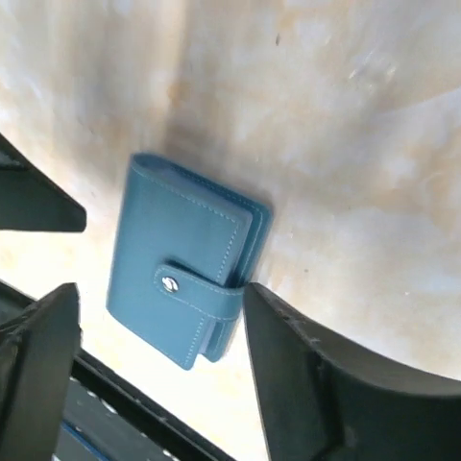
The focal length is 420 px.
1. At which pixel can you see the card holder, and how far away, in cm?
column 187, row 259, 20.7cm
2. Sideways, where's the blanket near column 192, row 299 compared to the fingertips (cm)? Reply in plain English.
I'd need a view that shows the blanket, and this one doesn't.
